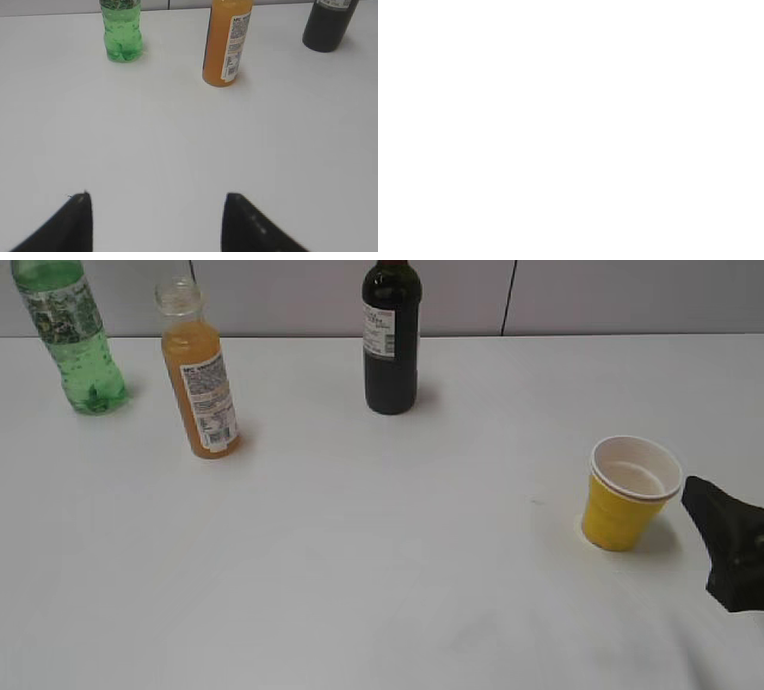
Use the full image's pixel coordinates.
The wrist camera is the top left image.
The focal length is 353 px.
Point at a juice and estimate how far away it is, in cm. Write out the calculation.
Pixel: (226, 39)
Opposite edges: (209, 19), (246, 28)
Apparent span = √((246 - 209)² + (28 - 19)²) = 38 px
Physical span ≈ 4.8 cm
Depth = focal length · physical span / apparent span = 353 · 4.8 / 38 = 44.6 cm
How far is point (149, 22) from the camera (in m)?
0.636
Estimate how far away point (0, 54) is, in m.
0.555
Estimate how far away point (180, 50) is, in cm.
58.1
